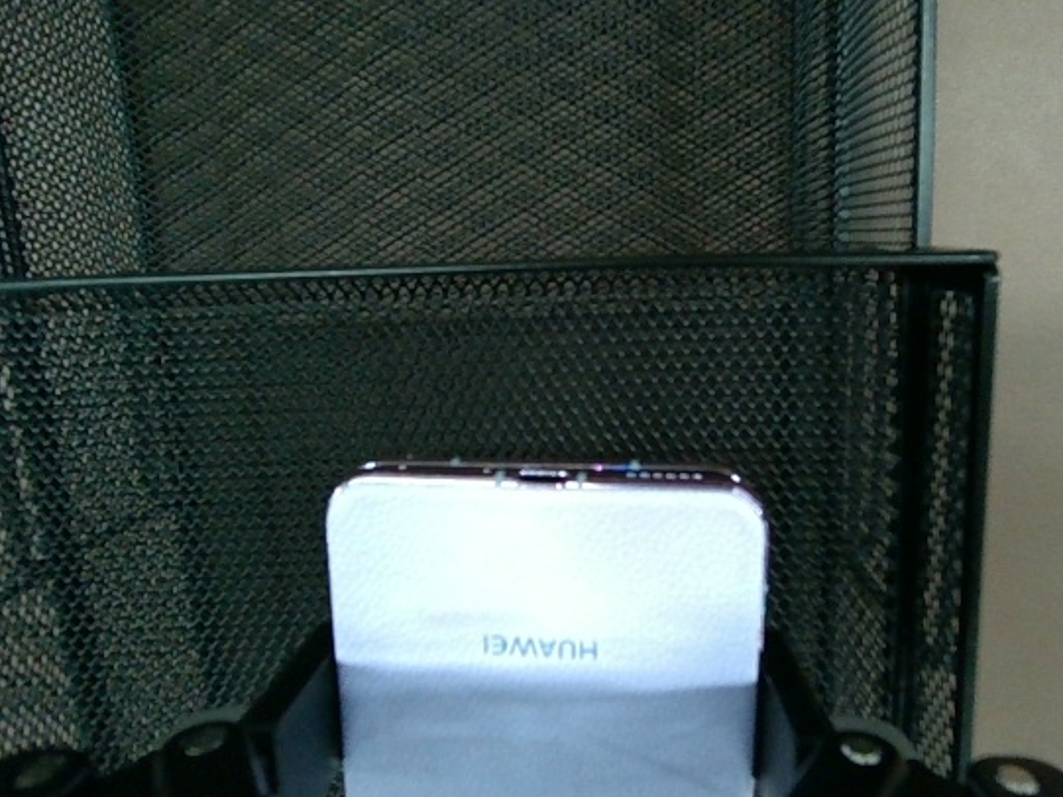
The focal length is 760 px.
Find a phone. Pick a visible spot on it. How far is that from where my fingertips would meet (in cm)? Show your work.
Where the fingertips would meet: pixel (558, 654), depth ≈ 16.4 cm
Phone: pixel (549, 629), depth ≈ 12.9 cm
Ahead = object depth − fingertip depth = 12.9 − 16.4 = -3.5 cm
Right of the fingertips ≈ 0.1 cm
Down from the fingertips ≈ -1.7 cm
Total distance = √(ahead² + right² + down²) = √((-3.5)² + 0.1² + (-1.7)²) = 3.9 cm
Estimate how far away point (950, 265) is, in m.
0.14
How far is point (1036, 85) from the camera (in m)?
0.27
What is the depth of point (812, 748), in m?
0.11
